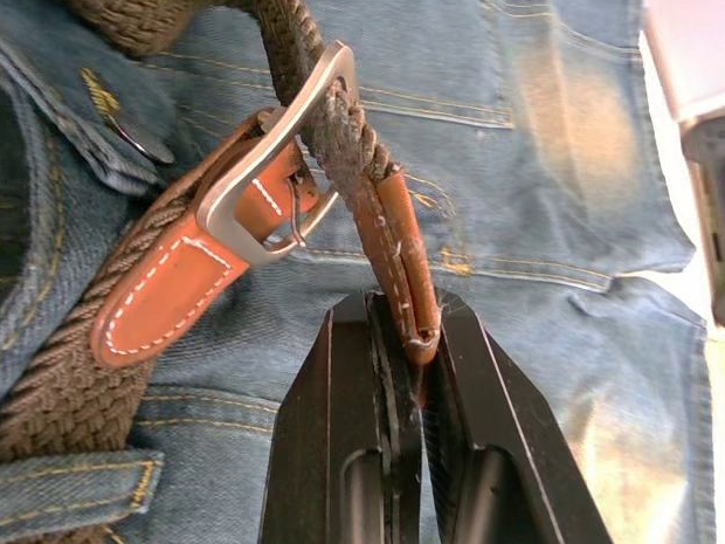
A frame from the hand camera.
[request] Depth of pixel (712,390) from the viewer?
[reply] 36.0 cm
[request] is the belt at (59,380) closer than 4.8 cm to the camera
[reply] no
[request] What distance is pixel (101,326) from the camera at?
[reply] 8.5 cm
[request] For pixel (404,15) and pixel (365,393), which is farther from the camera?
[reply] pixel (404,15)
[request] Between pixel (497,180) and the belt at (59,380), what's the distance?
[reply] 21.0 cm
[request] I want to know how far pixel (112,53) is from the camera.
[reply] 13.0 cm
